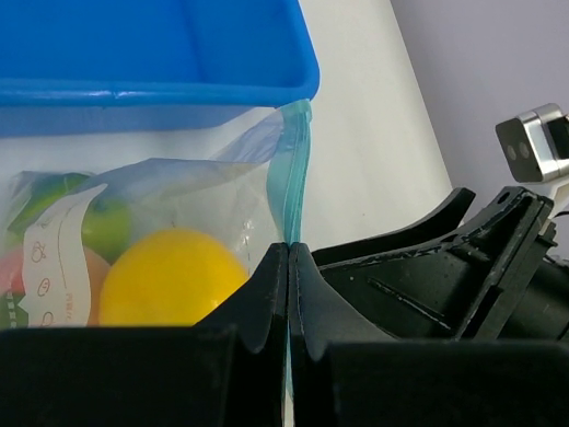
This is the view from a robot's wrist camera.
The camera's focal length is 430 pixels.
In the depth comparison of the surface at (35, 397) and the surface at (134, 150), the closer one is the surface at (35, 397).
In the depth comparison of the surface at (420, 200) and the surface at (72, 68), the closer one is the surface at (72, 68).
In the depth comparison of the surface at (367, 307) and the surface at (370, 332), the closer one is the surface at (370, 332).
From where the picture was taken, the surface at (295, 274) is about 11.6cm away.
The estimated distance from the surface at (420, 200) to the surface at (367, 307) is 46.9cm.
The vector from the surface at (370, 332) to the surface at (295, 274) has a length of 3.9cm.
